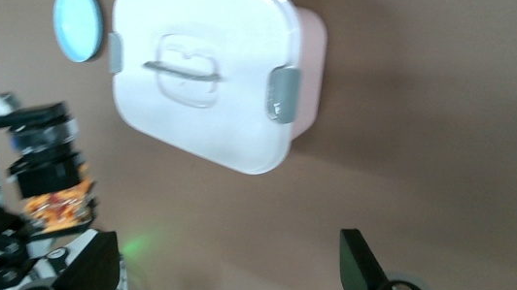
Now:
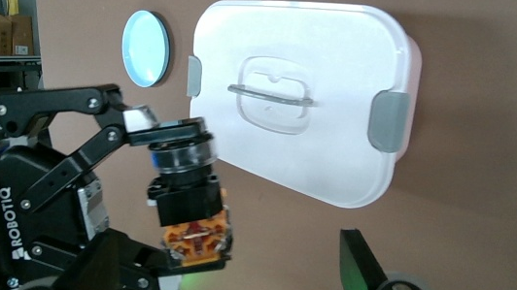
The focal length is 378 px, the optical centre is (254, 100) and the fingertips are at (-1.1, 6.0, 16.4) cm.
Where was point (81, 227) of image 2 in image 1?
out of view
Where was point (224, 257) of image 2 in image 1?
[85, 222]
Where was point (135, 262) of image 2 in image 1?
[5, 232]
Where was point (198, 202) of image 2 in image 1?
[54, 176]
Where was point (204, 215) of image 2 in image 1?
[60, 188]
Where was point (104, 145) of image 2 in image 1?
out of view
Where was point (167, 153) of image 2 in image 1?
[26, 135]
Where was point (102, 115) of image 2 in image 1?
out of view
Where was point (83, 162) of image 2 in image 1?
out of view
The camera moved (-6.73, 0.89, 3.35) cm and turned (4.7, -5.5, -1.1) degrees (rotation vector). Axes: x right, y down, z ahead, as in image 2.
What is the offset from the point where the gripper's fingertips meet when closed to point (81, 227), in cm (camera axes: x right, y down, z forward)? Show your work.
Match in image 1: out of view, so can't triangulate
Depth by eye ≈ 19.5 cm
Right of the camera = (x - centre x) × depth / focal length = (81 - 254) × 19.5 / 378 = -8.9 cm
Down from the camera = (y - centre y) × depth / focal length = (227 - 100) × 19.5 / 378 = 6.6 cm
From the fingertips = (right, down, depth) - fingertips = (-8.9, 6.6, 19.5) - (-1.1, 6.0, 16.4) = (-7.8, 0.6, 3.1) cm
Between the fingers? no
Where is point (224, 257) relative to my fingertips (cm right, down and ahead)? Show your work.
Match in image 1: (85, 222)
Lens distortion: small
With the camera's turn undone = (85, 222) rotated by (-4.7, 5.5, 1.1) degrees = (120, 249)
Parallax in x = 120 - 224 = -104 px
Pixels from centre = 120 - 254 = -134 px
Depth = (focal length × move right - pixels from centre × move ahead) / parallax = (378 × (-6.73) - (-134) × 3.35) / (-104) = (-2543.94 - (-448.9)) / (-104) = -2095.04 / (-104) = 20.1 cm
Right of the camera = (x - centre x) × depth / focal length = (224 - 254) × 20.1 / 378 = -1.6 cm
Down from the camera = (y - centre y) × depth / focal length = (257 - 100) × 20.1 / 378 = 8.3 cm
From the fingertips = (right, down, depth) - fingertips = (-1.6, 8.3, 20.1) - (-1.1, 6.0, 16.4) = (-0.5, 2.3, 3.7) cm
Between the fingers? no
